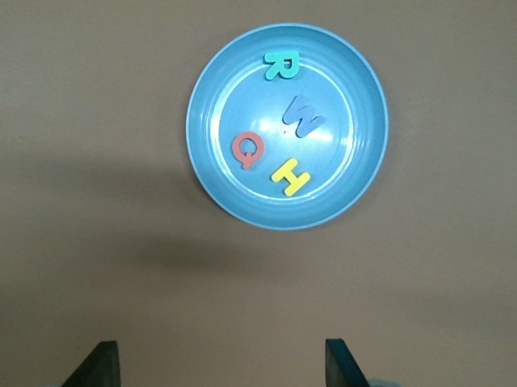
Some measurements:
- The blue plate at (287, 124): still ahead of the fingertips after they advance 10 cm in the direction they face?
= yep
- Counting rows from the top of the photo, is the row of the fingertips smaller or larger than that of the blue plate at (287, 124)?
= larger
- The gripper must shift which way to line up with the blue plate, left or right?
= right
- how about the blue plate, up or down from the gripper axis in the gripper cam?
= up
